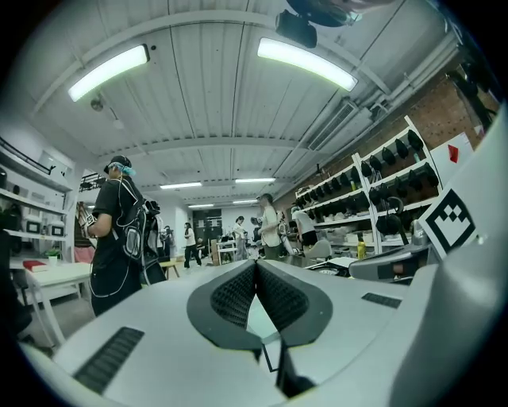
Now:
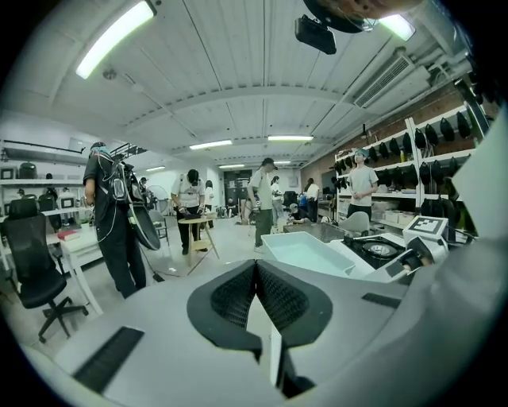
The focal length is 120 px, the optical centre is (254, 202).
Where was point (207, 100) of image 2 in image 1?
[181, 146]
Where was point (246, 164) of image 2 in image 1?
[215, 204]
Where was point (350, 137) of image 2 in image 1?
[307, 176]
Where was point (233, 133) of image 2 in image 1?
[203, 175]
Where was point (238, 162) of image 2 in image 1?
[207, 202]
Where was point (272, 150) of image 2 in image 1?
[240, 190]
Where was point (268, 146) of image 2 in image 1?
[236, 187]
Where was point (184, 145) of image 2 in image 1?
[154, 183]
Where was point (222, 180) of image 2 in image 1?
[191, 220]
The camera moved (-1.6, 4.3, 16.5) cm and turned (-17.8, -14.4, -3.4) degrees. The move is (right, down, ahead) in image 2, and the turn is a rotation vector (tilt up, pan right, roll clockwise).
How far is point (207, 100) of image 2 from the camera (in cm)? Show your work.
Match in image 1: (181, 146)
Lens distortion: too large to triangulate
Depth by eye ~ 169.3 cm
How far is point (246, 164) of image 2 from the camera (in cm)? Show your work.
Match in image 1: (215, 204)
Lens distortion: small
Without the rotation = (215, 204) rotated by (17.8, 14.4, 3.4) degrees = (247, 165)
Parallax in x = 247 - 246 = 1 px, too small to triangulate
Depth by eye ~ 496.1 cm
